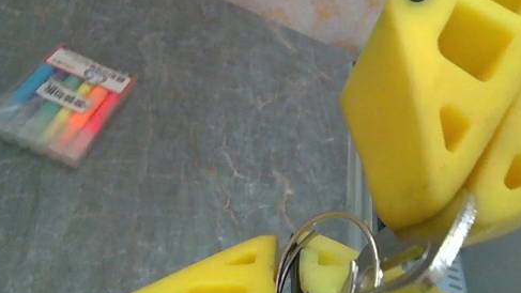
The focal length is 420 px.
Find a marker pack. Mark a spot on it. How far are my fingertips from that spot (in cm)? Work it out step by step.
Where the fingertips would meet: pixel (291, 255), depth ≈ 9.4 cm
Marker pack: pixel (54, 114), depth ≈ 41.4 cm
Forward = object depth − fingertip depth = 41.4 − 9.4 = 32.0 cm
Right of the fingertips ≈ -23.1 cm
Down from the fingertips ≈ -1.9 cm
Total distance = √(forward² + right² + down²) = √(32.0² + (-23.1)² + (-1.9)²) = 39.5 cm
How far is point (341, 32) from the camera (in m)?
0.786
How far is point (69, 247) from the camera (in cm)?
35.5
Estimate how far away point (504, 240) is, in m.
0.572
